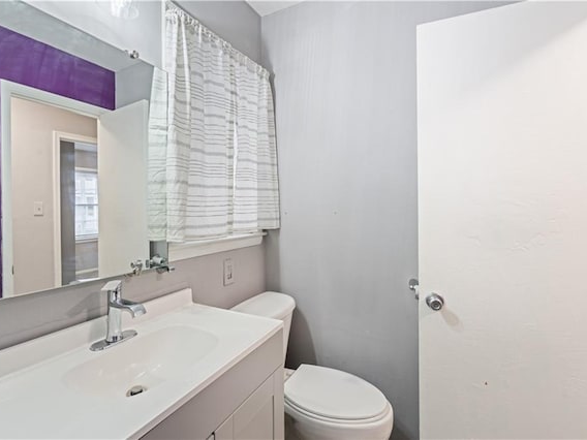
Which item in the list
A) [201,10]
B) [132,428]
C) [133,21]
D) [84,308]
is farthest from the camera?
[201,10]

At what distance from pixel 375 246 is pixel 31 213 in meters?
1.35

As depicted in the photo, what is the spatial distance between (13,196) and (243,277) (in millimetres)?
1048

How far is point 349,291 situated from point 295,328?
410 millimetres

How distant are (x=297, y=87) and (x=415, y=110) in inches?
25.4

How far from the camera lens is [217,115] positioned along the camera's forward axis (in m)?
1.37

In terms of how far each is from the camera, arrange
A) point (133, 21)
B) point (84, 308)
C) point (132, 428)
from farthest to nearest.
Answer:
point (133, 21)
point (84, 308)
point (132, 428)

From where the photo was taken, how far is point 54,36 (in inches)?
32.9

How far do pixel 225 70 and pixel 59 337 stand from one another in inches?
48.9

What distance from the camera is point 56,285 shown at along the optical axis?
827 millimetres

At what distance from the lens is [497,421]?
1.17 m

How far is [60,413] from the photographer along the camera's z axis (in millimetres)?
594

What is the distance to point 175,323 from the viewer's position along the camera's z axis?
1044 millimetres

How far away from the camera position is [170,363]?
954 millimetres

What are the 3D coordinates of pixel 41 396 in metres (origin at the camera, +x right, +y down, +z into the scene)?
(-0.55, 0.39, 0.65)

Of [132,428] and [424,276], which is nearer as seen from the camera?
[132,428]

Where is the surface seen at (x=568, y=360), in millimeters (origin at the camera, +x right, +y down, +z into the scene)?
(929, 477, 1066)

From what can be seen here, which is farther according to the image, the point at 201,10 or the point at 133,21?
the point at 201,10

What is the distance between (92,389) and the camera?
77cm

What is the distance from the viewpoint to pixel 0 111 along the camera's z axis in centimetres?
72

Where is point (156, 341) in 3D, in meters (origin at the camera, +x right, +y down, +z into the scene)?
(-0.45, 0.40, 0.97)

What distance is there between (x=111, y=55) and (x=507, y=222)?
4.85 feet
